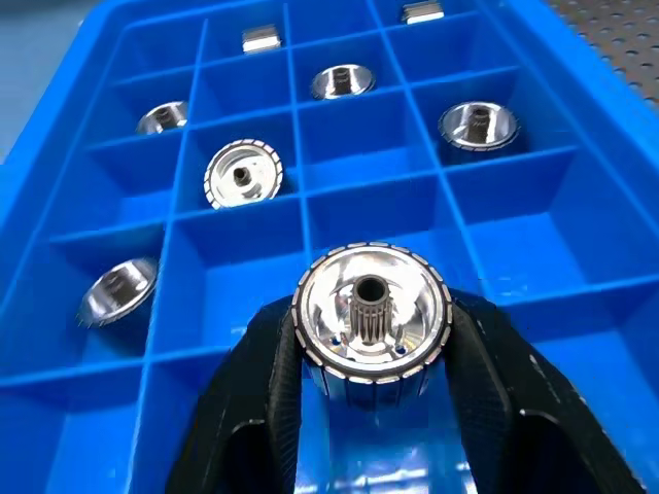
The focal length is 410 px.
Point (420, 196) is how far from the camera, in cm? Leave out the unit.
15.4
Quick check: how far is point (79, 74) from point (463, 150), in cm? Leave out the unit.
18.0
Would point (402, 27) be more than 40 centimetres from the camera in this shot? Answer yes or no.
No.
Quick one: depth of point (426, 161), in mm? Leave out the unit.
159
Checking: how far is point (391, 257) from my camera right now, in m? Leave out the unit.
0.102
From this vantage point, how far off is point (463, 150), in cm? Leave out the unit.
16.8
